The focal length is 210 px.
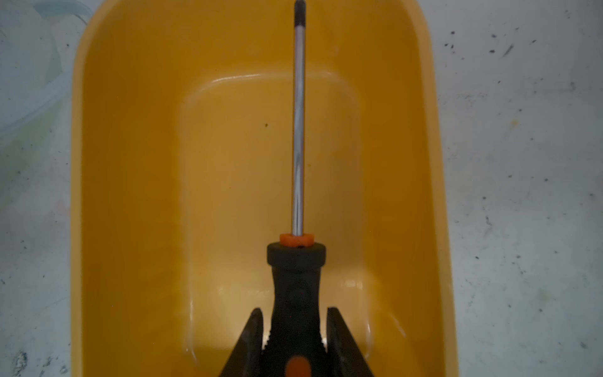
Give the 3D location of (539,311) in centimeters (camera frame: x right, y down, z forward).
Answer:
(16.6, 7.3, 14.4)

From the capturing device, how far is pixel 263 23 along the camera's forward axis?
0.393 ft

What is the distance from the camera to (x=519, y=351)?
145mm

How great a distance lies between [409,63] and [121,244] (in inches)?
6.73

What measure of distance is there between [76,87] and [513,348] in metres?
0.298

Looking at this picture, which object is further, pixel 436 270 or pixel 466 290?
pixel 466 290

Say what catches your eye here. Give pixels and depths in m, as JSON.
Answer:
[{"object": "screwdriver", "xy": [299, 131], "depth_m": 0.097}, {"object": "bin", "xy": [131, 164], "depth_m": 0.123}]

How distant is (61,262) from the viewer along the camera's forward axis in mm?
166

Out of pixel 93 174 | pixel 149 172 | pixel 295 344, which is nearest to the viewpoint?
pixel 295 344

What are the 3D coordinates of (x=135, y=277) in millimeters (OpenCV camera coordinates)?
(-94, 44, 123)

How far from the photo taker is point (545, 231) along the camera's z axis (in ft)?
0.474

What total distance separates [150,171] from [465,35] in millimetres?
235

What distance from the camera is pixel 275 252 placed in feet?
0.287

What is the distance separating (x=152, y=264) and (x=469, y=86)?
24.4cm

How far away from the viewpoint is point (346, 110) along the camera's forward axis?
0.154 m

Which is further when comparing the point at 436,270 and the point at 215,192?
the point at 215,192

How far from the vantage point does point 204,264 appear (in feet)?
0.506

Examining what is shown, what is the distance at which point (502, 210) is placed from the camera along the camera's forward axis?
146 mm
